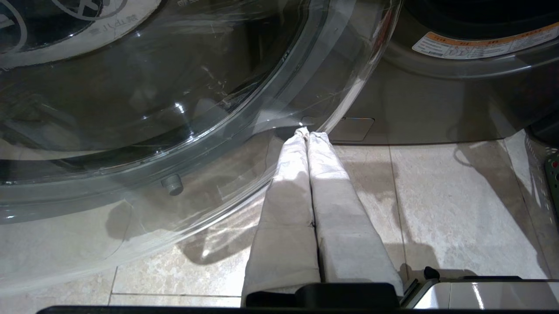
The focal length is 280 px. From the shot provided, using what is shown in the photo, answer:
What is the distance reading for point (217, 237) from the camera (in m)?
0.70

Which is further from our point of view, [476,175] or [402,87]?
[476,175]

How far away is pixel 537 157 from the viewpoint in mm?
790

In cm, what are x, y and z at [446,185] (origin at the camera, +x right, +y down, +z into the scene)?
(44.5, 6.0, 75.8)

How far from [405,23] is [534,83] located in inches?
13.45

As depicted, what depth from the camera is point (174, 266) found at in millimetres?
677

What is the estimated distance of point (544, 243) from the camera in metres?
0.70

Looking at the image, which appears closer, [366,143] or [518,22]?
[518,22]

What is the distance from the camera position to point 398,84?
55.8cm

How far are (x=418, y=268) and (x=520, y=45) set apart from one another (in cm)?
50.6

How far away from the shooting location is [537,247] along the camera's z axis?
694 mm

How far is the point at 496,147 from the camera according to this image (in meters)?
0.80

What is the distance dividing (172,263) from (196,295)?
0.10 metres

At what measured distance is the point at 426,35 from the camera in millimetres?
489

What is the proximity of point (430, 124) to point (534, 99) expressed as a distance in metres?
0.21

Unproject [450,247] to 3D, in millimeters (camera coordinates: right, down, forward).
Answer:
(417, 210, 692)

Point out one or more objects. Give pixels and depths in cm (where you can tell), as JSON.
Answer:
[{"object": "open door", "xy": [174, 87]}, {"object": "tiled floor", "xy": [437, 209], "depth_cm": 73.2}]

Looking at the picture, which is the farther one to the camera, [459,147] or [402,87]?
[459,147]
